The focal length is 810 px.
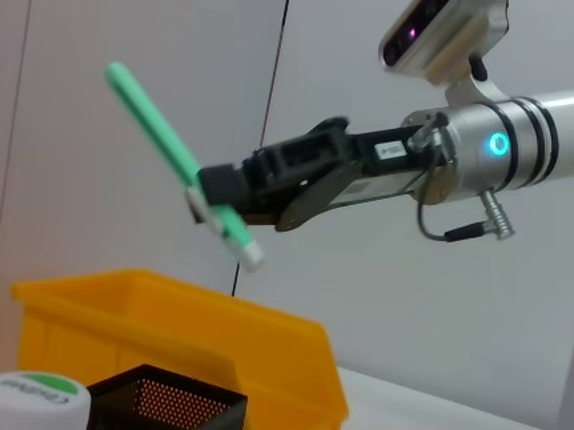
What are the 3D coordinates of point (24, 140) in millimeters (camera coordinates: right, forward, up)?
(-195, 616, 55)

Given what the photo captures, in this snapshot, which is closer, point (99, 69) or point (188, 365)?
point (188, 365)

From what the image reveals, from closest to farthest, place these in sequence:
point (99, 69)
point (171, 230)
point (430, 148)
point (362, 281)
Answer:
point (430, 148), point (99, 69), point (171, 230), point (362, 281)

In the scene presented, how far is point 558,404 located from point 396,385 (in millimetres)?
177

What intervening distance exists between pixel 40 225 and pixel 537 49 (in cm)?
55.1

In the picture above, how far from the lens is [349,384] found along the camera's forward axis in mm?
879

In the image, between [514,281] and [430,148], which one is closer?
[430,148]

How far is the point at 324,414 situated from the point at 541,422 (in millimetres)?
385

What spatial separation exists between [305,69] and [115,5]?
0.33 meters

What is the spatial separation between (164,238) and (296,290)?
21.3cm

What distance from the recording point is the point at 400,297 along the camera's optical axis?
93.6 centimetres

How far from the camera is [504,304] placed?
0.90 meters

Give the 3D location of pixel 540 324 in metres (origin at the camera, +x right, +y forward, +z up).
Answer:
(0.278, 0.885, -0.120)

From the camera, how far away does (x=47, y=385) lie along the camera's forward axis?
24.2 centimetres

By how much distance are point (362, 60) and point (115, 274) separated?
0.43 m

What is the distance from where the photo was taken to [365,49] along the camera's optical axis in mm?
940

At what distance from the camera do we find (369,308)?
94.9 centimetres

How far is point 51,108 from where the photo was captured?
2.089ft

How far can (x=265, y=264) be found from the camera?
3.250 feet

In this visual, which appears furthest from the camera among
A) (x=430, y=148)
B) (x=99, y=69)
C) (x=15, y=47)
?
(x=99, y=69)

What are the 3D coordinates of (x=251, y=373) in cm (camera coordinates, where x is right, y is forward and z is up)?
(-2.8, 63.6, -12.5)

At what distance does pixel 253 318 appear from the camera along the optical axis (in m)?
0.63

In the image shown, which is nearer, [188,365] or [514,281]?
[188,365]
